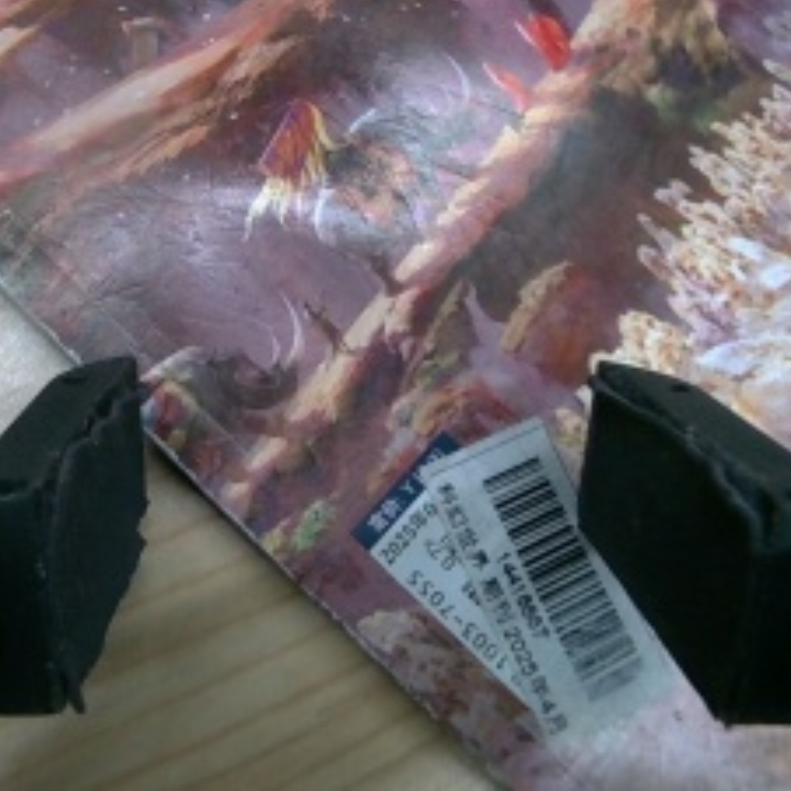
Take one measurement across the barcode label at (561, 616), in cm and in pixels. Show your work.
Physical size ≈ 4.1 cm
Edges: (476, 445), (612, 717)
Size in the image = √((612 − 476)² + (717 − 445)²) = 304 px
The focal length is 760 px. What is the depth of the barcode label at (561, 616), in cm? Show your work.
Distance from the camera = focal length × physical size / size in the image = 760 × 4.1 / 304 = 10.2 cm
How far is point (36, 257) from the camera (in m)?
0.114
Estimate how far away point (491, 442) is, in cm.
11.2
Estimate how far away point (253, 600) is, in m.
0.104
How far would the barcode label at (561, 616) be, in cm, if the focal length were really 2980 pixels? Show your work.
Distance from the camera = focal length × physical size / size in the image = 2980 × 4.1 / 304 = 40.2 cm
